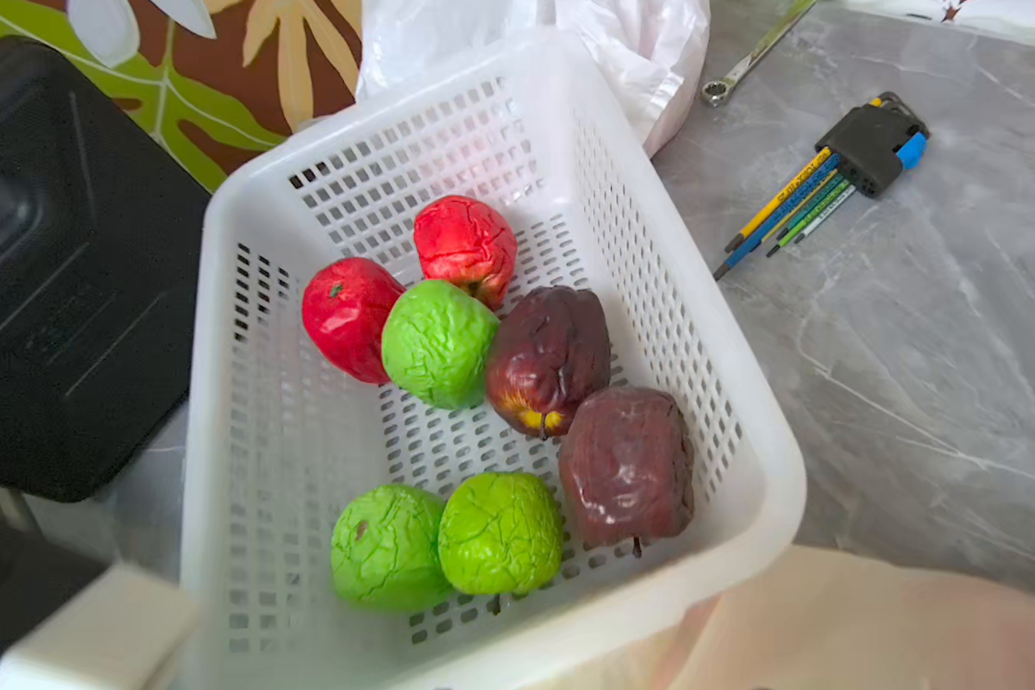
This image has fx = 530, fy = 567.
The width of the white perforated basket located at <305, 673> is 26.2 centimetres.
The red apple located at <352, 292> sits 32.7 centimetres from the camera.
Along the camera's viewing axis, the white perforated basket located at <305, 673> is 24.3 centimetres out.
